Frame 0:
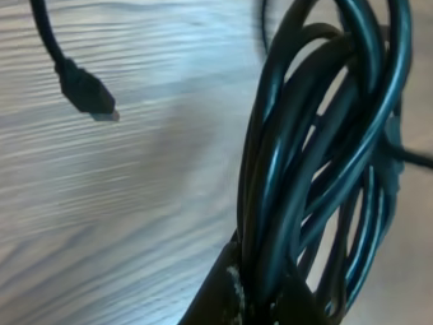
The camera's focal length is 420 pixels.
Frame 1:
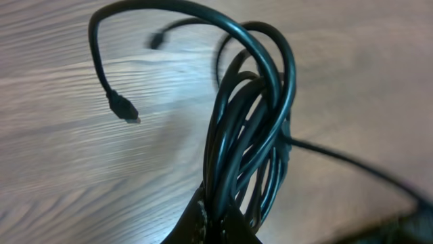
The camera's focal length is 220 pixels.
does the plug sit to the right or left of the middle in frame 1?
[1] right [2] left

2

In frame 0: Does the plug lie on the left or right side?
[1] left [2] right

1

